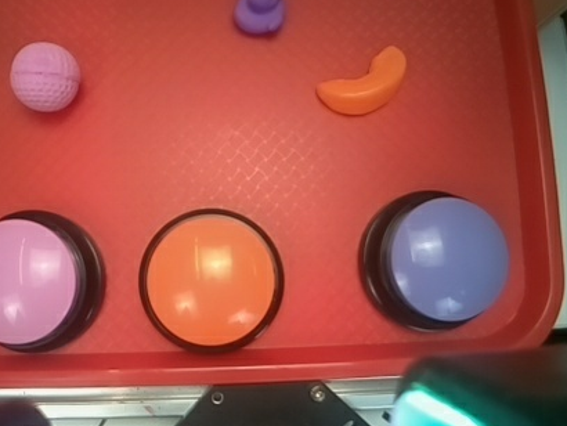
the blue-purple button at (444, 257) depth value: 27.4 cm
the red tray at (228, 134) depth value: 30.8 cm
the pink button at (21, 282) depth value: 23.5 cm
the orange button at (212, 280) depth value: 25.1 cm
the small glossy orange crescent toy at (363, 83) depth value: 31.4 cm
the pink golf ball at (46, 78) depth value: 26.7 cm
